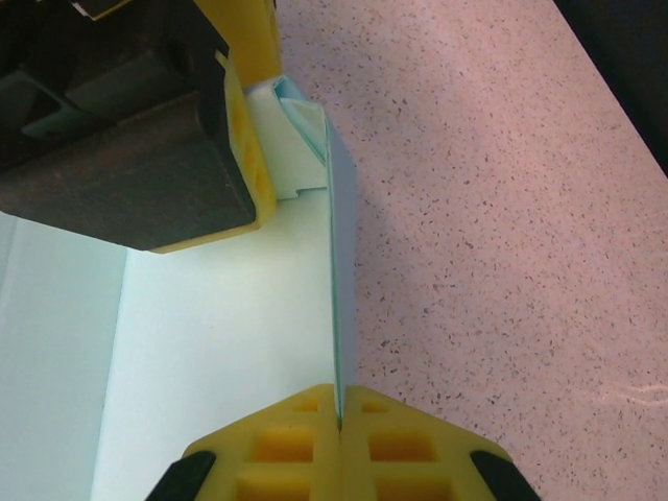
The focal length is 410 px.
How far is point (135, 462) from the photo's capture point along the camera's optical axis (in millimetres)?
146

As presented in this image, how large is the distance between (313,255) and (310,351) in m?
0.03

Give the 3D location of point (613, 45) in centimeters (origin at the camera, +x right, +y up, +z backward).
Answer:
(28.6, 21.6, -41.7)

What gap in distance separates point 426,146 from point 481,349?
0.14 meters

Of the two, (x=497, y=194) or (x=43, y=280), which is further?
(x=497, y=194)

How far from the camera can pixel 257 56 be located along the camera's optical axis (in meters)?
0.14

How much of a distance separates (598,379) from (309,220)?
28.8cm

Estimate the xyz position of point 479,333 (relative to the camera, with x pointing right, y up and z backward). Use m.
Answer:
(0.095, -0.052, -0.268)

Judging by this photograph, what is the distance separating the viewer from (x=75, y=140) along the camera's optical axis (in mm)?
79

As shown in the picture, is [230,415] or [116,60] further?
[230,415]

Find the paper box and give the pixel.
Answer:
[339,261]

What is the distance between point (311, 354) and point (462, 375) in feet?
0.51

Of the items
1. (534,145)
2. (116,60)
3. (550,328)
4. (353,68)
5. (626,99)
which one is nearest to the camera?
(116,60)

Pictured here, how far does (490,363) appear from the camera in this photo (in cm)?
26.6

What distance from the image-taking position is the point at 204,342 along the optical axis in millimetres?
148

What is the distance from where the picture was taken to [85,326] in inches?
6.27

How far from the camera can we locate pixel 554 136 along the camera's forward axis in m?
0.35

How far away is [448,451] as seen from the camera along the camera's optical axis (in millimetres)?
64
